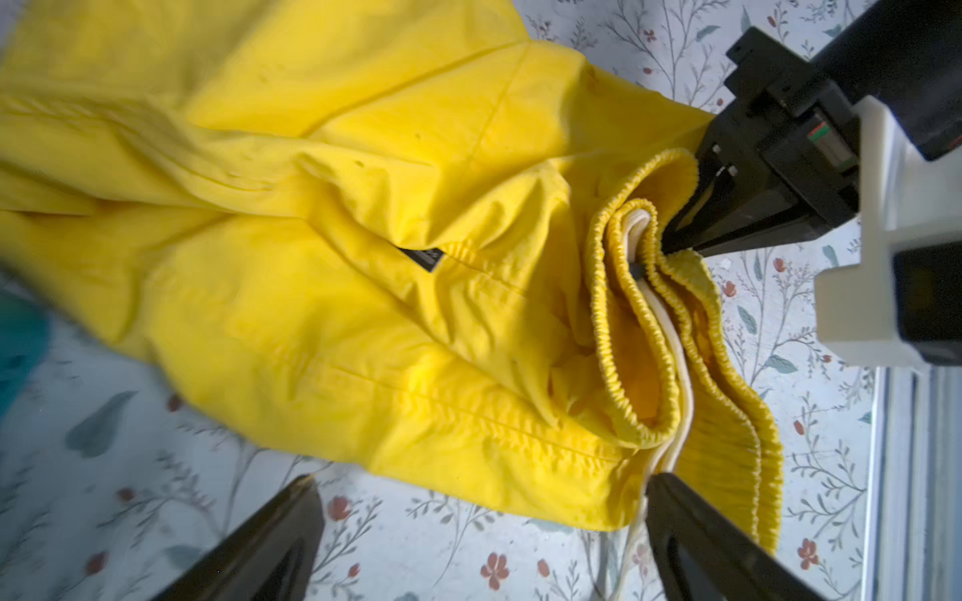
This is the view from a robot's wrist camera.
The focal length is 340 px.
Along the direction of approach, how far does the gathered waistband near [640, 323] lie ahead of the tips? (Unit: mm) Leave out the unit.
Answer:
82
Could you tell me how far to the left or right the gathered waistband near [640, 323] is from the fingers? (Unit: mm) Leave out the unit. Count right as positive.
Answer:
79
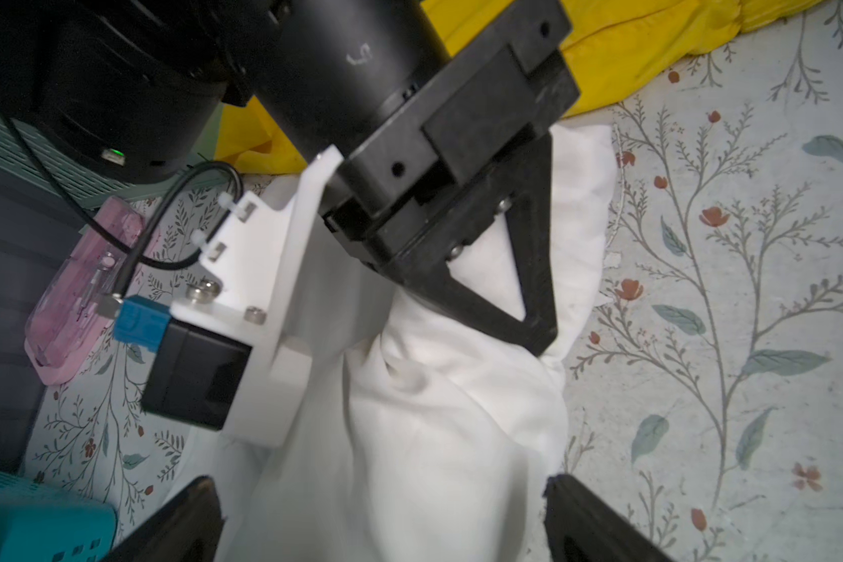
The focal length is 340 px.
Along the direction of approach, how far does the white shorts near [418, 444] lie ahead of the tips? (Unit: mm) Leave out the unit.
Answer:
16
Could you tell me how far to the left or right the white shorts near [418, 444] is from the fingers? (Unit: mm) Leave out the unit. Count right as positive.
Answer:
13
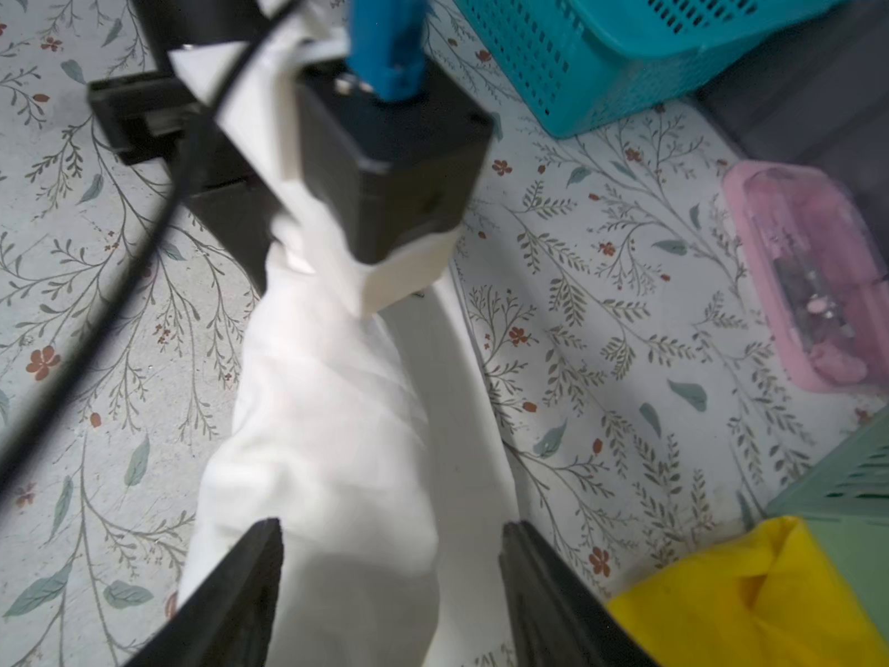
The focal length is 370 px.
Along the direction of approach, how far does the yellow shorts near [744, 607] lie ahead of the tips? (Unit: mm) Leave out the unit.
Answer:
67
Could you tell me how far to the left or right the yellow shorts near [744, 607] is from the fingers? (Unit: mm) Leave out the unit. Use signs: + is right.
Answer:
204
